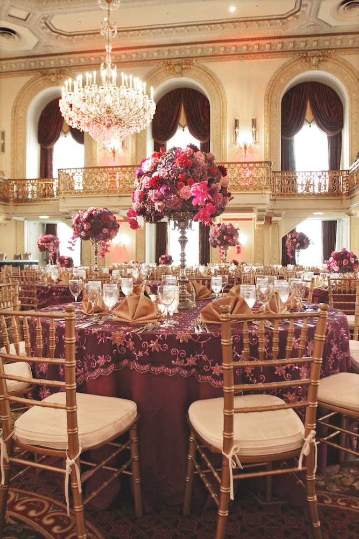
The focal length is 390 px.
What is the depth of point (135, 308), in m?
2.12
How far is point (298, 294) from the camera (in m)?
2.37
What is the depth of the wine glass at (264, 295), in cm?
227.7
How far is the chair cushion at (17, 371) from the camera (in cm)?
230.9
